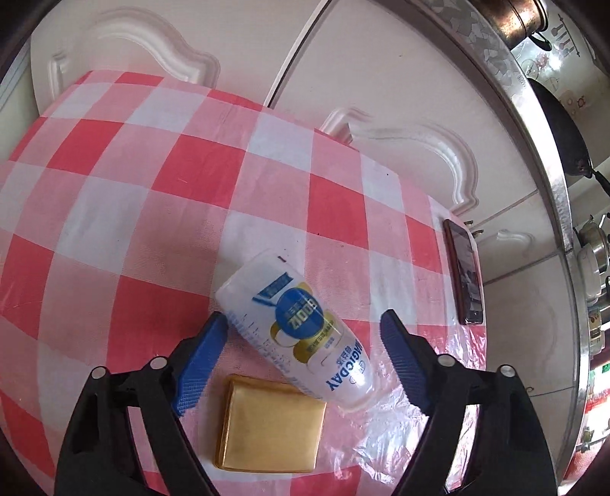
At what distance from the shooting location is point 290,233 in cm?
15.8

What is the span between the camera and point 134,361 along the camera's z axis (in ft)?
0.287

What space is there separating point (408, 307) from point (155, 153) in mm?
233

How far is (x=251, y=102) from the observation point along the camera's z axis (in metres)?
0.189

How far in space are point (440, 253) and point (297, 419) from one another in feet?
0.738

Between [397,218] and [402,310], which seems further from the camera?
[397,218]

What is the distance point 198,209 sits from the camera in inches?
5.25

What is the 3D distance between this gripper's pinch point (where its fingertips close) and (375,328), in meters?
0.063

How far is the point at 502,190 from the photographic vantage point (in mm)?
268

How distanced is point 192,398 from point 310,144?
0.209m

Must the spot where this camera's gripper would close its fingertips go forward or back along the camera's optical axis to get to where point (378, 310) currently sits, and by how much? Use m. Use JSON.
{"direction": "forward", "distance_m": 0.038}

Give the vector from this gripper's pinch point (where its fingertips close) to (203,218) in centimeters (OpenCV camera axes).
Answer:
(-6.3, -5.5, 0.3)

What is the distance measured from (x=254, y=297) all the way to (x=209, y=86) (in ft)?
0.716

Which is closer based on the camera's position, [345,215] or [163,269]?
[163,269]

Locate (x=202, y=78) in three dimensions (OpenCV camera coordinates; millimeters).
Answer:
(-104, -174, 170)

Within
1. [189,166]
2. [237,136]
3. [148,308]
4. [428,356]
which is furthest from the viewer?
[237,136]

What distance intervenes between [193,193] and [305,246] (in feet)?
0.272

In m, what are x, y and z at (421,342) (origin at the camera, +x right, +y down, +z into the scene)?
(0.047, 0.037, 0.083)

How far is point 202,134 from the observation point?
0.153 metres

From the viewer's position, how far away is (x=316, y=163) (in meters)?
0.194

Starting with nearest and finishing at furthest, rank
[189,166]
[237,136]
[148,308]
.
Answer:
[148,308] < [189,166] < [237,136]

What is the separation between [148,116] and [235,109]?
80 mm

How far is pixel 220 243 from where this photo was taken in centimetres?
13.3

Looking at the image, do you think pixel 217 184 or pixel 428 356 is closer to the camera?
pixel 428 356

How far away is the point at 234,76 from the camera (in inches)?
6.77

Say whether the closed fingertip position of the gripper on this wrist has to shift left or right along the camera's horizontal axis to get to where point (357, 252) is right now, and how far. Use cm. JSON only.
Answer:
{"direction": "right", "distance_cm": 3.9}

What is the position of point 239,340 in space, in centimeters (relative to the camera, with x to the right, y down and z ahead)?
(-3.7, 4.8, 11.8)
